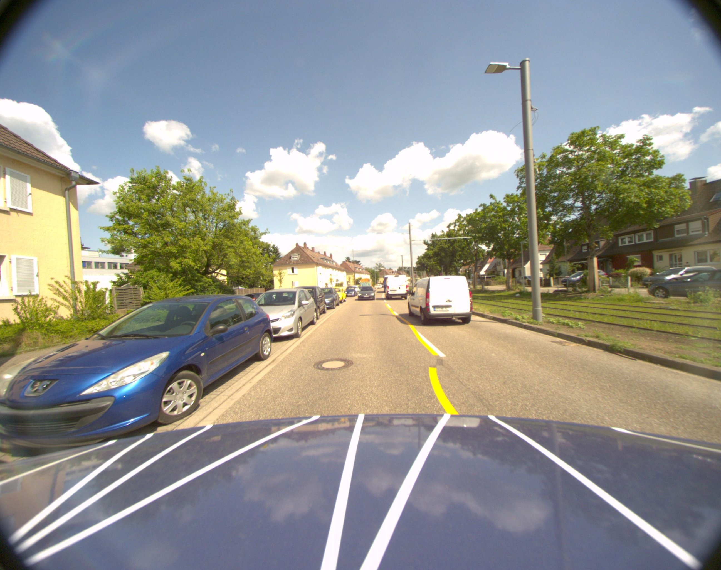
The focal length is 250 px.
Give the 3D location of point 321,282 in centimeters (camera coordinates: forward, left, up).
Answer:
(5344, 856, 113)

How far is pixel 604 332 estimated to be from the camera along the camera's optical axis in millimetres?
7959

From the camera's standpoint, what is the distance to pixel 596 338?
726 centimetres

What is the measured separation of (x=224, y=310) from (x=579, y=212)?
2439cm

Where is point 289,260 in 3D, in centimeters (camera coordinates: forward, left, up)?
(5144, 1469, 544)

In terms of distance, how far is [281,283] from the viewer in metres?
51.3

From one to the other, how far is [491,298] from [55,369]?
83.5ft

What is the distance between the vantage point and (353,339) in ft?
25.7

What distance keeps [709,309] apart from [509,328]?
891 cm

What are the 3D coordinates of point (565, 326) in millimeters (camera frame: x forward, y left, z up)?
(9177, -7372, -1385)

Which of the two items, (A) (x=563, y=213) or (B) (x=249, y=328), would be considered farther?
(A) (x=563, y=213)

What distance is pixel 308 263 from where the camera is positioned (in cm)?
5018

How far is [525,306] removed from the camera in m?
15.9

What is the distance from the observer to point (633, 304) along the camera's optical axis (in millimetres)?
12814

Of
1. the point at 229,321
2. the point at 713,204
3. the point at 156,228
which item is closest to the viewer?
the point at 229,321

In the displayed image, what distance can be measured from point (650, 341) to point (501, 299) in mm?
15616

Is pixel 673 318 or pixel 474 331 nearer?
pixel 474 331

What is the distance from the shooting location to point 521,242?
82.7ft

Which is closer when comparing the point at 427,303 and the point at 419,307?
the point at 427,303

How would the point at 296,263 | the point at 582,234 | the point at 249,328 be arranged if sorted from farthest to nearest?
1. the point at 296,263
2. the point at 582,234
3. the point at 249,328

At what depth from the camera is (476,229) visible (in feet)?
102

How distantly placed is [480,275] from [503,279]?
2380 centimetres

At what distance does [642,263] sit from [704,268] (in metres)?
5.08
